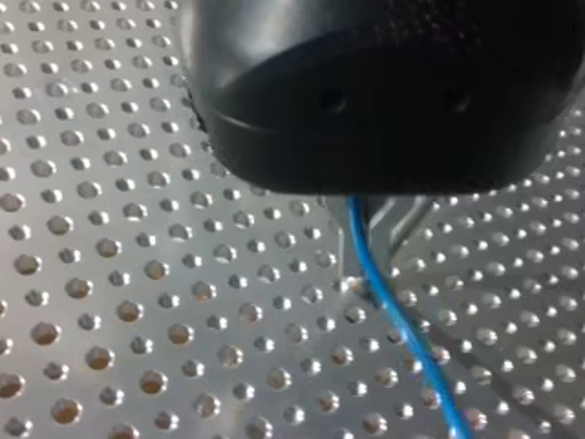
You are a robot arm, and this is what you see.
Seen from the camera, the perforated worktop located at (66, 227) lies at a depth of 8.8 inches.
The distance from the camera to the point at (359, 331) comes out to 9.0 inches.
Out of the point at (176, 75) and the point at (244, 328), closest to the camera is the point at (244, 328).
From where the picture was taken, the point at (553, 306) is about 10.5 inches away.
